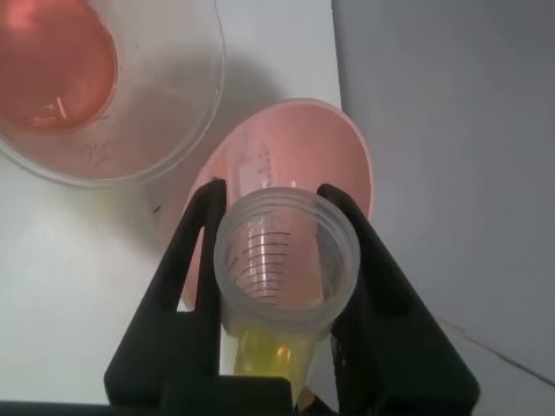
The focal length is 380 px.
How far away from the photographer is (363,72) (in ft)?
0.992

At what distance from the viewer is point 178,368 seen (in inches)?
2.60

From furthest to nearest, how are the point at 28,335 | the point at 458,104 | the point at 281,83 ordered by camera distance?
the point at 281,83, the point at 458,104, the point at 28,335

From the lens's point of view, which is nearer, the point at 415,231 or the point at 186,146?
the point at 186,146

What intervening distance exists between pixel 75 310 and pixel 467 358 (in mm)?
350

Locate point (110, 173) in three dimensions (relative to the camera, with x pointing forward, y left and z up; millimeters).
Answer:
(215, 100, 20)

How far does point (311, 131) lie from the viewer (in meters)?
0.240

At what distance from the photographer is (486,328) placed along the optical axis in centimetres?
33.8

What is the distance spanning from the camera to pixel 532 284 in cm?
28.6

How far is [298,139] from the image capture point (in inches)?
9.83

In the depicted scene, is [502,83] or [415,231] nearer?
[502,83]

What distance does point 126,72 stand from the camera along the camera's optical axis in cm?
20.4

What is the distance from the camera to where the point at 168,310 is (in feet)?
0.251

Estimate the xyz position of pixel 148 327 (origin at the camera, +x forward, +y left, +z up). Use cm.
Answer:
(7.2, 2.6, -2.4)

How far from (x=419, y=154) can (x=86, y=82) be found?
0.239 meters

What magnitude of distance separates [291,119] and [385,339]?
0.170 m

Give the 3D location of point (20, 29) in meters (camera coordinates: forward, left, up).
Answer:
(0.165, 0.122, 0.085)

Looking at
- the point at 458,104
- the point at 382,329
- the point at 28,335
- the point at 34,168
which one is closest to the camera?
the point at 382,329

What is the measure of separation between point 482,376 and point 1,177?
0.420 meters

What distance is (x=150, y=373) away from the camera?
6.5cm

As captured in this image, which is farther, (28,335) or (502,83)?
(502,83)

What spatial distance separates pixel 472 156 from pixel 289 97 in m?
0.135

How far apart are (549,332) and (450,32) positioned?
22.6cm
